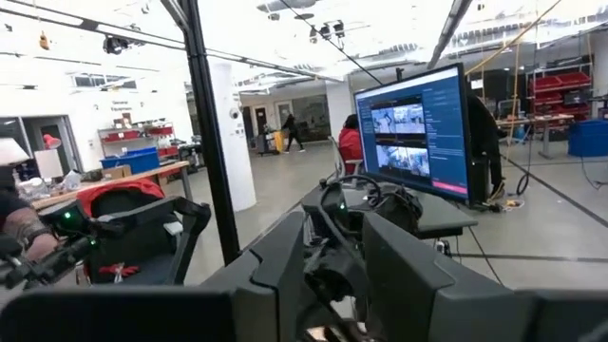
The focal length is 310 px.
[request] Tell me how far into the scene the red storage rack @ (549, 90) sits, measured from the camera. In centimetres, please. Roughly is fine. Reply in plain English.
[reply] Roughly 518 centimeters.
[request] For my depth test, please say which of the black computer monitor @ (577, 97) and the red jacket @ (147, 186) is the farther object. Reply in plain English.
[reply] Looks like the black computer monitor.
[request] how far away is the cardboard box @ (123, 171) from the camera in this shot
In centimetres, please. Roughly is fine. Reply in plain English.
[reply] Around 326 centimeters.
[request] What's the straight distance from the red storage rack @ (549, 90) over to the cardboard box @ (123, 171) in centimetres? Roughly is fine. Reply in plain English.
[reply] About 654 centimeters, straight-line.
